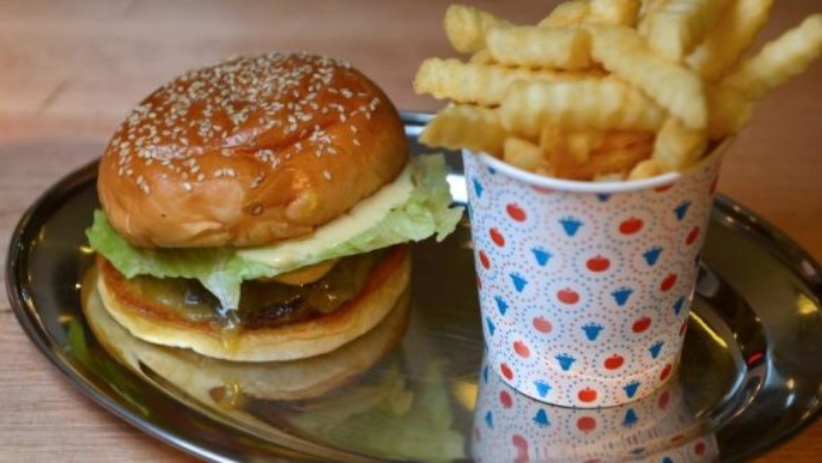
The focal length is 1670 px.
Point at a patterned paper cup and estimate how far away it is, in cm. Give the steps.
Pixel: (587, 277)
Endpoints: (531, 396), (725, 142)
Size in the image = sqrt((725 - 531)**2 + (396 - 142)**2) = 320 px
Real size ~ 9.7 cm
Depth = focal length * real size / size in the image = 1670 * 9.7 / 320 = 50.6 cm
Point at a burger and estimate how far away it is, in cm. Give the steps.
Pixel: (261, 208)
Endpoints: (97, 254), (444, 163)
Size in the image = sqrt((444 - 97)**2 + (254 - 163)**2) = 359 px
Real size ~ 12.3 cm
Depth = focal length * real size / size in the image = 1670 * 12.3 / 359 = 57.2 cm
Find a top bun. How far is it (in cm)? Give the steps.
Pixel: (249, 152)
Endpoints: (97, 189), (399, 116)
Size in the image = sqrt((399 - 97)**2 + (189 - 116)**2) = 311 px
Real size ~ 10.7 cm
Depth = focal length * real size / size in the image = 1670 * 10.7 / 311 = 57.5 cm
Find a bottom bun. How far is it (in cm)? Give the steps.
Pixel: (244, 373)
Endpoints: (97, 339), (390, 351)
Size in the image = sqrt((390 - 97)**2 + (351 - 339)**2) = 293 px
Real size ~ 9.9 cm
Depth = focal length * real size / size in the image = 1670 * 9.9 / 293 = 56.4 cm
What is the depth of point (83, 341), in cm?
56.8
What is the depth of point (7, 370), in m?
0.563
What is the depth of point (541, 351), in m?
0.525
